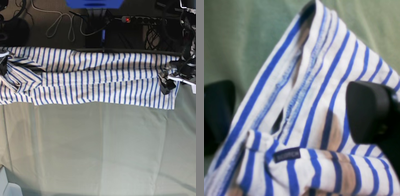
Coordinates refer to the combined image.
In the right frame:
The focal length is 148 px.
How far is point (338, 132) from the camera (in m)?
0.128
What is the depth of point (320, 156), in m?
0.110
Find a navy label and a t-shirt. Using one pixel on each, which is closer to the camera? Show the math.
Navy label: pixel (286, 154), depth ≈ 10.0 cm
T-shirt: pixel (321, 89), depth ≈ 12.6 cm
Comparison: 10.0 < 12.6
Closer to the camera: navy label
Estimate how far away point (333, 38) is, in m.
0.119
